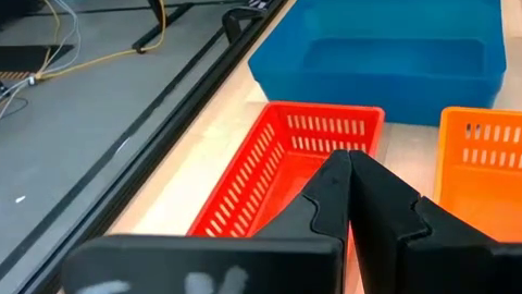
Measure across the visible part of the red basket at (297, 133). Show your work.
Actual span ≈ 14.9 cm
Opposite edges: (202, 208), (356, 106)
Apparent span = √((356 − 202)² + (208 − 106)²) = 185 px
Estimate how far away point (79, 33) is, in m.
3.269
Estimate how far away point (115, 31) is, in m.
3.108
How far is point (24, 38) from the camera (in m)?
3.434
